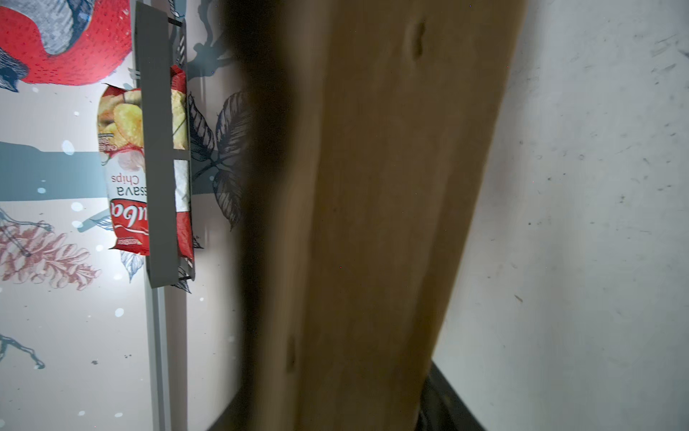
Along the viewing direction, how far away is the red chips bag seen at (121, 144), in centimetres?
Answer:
38.9
